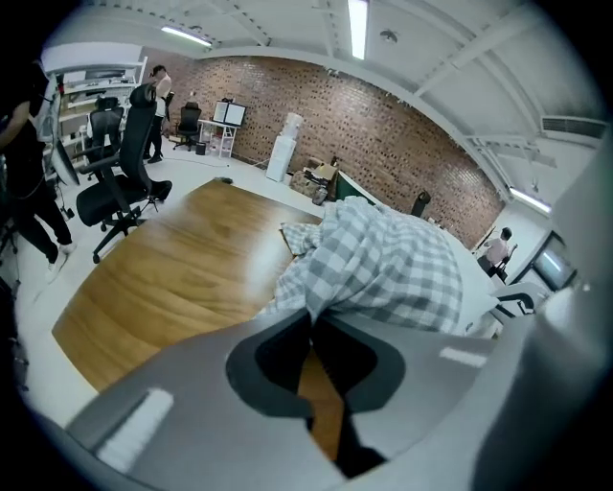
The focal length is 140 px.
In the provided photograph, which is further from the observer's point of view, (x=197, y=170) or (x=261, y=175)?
(x=261, y=175)

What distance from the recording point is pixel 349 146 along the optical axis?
2515 mm

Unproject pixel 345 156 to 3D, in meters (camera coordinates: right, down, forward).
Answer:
(0.693, -1.727, 2.633)

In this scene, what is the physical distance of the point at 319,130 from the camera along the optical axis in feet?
8.082

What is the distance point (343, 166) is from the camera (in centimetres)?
273.8

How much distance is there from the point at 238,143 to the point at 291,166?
4.702 ft

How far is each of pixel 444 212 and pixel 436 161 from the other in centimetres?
120.1

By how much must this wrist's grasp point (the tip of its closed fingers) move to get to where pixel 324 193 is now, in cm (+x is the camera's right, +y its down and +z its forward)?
(23.8, -96.2, 248.0)

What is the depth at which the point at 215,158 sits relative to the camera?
2.576m

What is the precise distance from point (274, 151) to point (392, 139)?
7.593ft

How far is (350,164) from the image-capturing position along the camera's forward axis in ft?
8.833

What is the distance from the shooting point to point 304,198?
8.651 feet

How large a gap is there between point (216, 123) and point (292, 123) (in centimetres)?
166.1

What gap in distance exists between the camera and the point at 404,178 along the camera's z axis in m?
2.571

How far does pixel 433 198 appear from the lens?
258.6 centimetres

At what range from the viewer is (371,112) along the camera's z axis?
2.089 meters

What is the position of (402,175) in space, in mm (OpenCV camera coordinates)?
(1903, -1378, 2555)

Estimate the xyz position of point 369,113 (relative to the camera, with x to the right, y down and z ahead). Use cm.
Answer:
(111.3, -246.1, 210.6)

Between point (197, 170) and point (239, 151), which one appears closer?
point (197, 170)

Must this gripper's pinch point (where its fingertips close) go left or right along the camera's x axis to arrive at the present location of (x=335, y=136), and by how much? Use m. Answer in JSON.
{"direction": "right", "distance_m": 0.482}

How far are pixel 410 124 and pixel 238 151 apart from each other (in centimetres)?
378.6

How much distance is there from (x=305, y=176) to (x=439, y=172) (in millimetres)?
2875

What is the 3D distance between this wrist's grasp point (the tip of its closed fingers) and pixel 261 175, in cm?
314.2
